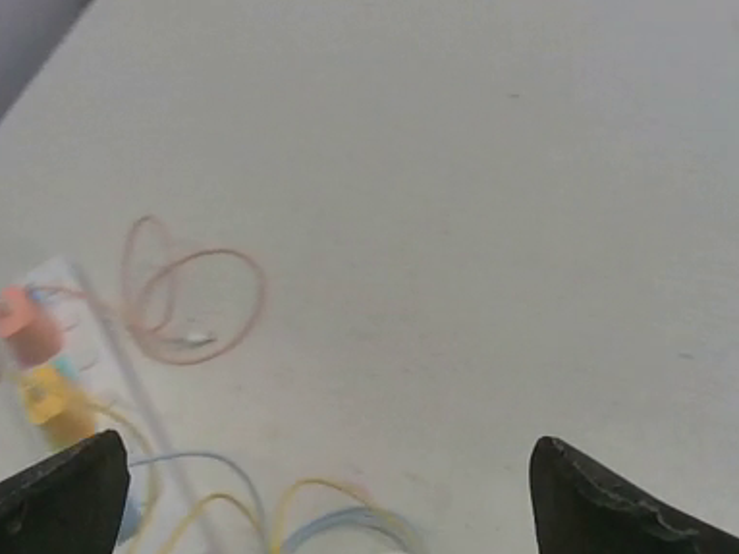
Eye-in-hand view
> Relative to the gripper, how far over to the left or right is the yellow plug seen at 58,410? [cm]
left by 20.0 cm
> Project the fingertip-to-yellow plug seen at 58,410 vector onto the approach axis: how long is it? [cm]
22.3 cm
